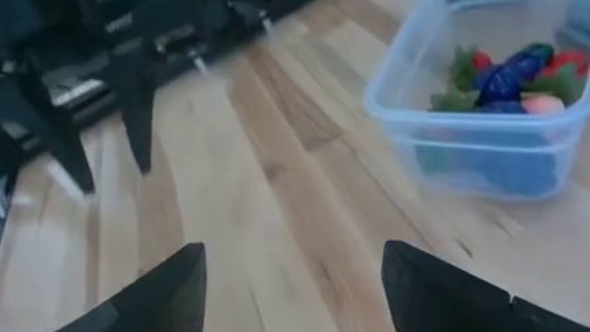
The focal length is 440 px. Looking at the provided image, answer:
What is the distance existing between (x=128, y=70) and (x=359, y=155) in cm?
19.8

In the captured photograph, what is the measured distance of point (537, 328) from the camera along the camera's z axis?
0.216 ft

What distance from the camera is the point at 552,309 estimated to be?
0.243 metres

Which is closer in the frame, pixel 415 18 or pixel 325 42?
pixel 415 18

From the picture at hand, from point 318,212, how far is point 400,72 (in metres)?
0.119

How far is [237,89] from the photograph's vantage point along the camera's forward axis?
1.747 ft

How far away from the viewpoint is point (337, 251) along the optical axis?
12.46 inches

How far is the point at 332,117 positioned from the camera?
42.7cm

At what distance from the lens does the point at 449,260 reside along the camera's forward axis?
11.14 inches

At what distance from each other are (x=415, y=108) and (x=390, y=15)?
0.235 meters

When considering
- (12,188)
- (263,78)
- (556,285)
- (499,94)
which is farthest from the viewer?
(12,188)

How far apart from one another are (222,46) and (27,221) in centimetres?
33.2

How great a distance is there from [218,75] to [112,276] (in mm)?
300

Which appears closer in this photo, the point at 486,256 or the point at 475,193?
the point at 486,256

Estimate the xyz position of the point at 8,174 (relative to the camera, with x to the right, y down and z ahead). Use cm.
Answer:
(-41.2, 1.2, 59.8)

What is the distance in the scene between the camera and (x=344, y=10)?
1.883 ft

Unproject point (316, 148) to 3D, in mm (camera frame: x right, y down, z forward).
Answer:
(18, -15, 404)

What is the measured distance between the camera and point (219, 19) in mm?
602

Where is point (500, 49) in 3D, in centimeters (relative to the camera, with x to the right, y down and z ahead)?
(16.8, -9.5, 38.2)

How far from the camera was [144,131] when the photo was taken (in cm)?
28.7

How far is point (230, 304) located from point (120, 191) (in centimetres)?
22.5

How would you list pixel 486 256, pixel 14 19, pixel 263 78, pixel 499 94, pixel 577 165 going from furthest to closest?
pixel 263 78, pixel 499 94, pixel 577 165, pixel 486 256, pixel 14 19

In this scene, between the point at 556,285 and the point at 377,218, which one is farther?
the point at 377,218
